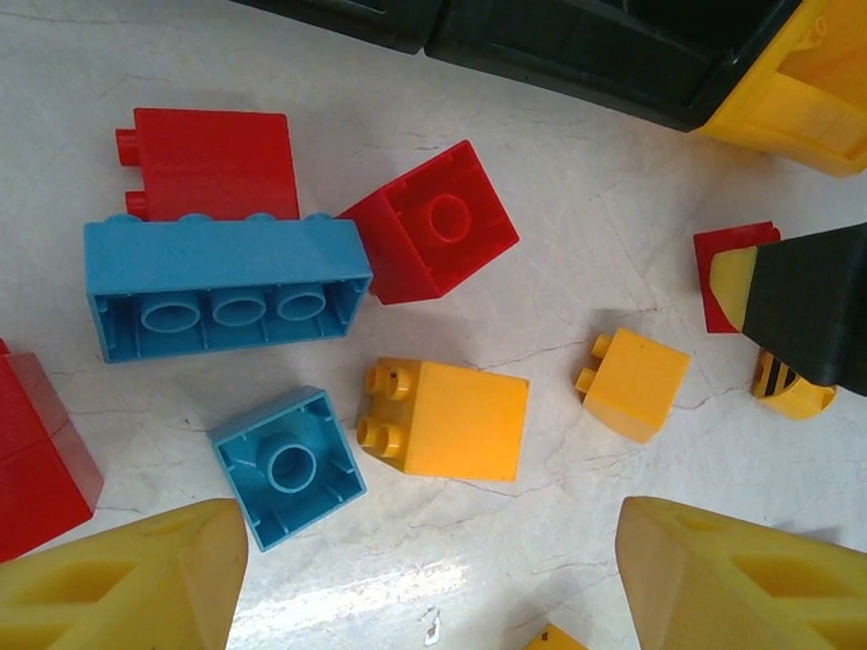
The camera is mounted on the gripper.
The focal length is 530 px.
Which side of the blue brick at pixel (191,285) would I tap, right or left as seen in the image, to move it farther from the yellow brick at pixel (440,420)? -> right
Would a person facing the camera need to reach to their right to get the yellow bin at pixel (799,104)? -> no
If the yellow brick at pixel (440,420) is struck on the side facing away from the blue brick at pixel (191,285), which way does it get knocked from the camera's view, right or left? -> left
